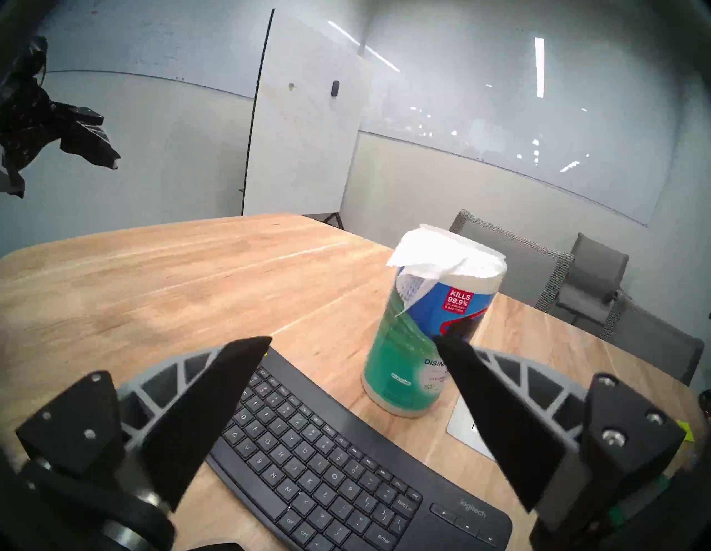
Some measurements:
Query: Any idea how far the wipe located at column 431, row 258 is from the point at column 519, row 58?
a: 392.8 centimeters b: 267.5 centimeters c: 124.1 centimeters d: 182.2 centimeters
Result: b
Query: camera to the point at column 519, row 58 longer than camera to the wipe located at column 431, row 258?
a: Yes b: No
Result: a
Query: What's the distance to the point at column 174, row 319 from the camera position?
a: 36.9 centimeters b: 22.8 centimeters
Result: a
